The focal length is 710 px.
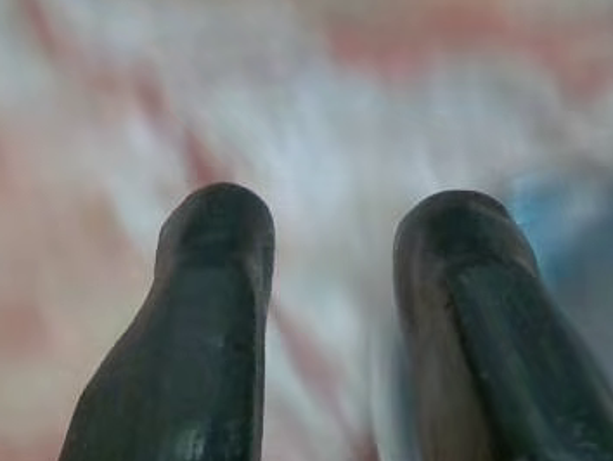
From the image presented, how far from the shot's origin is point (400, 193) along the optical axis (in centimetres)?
27.1

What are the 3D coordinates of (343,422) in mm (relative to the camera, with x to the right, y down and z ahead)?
(10, 52, 194)

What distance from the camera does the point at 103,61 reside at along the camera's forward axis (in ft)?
1.118

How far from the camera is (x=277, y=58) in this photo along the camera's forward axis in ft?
1.152

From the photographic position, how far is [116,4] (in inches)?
15.51

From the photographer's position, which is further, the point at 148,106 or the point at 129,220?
the point at 148,106

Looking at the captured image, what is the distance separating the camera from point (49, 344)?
0.690ft

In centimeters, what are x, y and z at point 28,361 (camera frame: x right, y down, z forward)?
(-8.1, 3.8, 20.5)

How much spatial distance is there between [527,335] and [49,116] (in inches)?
10.82

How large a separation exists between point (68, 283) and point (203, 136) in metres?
0.095

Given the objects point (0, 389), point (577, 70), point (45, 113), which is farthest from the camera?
point (577, 70)

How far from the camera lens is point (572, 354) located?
6.7cm

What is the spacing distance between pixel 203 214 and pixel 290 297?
0.137 m

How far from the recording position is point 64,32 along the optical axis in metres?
0.364

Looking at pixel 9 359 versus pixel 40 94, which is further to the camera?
pixel 40 94

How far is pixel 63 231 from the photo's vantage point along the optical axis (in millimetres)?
247

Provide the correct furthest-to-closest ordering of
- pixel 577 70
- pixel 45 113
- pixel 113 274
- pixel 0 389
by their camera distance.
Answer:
1. pixel 577 70
2. pixel 45 113
3. pixel 113 274
4. pixel 0 389

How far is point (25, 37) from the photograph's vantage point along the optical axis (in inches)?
14.08

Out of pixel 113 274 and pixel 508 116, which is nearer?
pixel 113 274

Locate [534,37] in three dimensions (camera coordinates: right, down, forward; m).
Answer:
(0.125, -0.106, 0.383)

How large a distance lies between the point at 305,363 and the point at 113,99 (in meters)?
0.168

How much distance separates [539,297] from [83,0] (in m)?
0.381
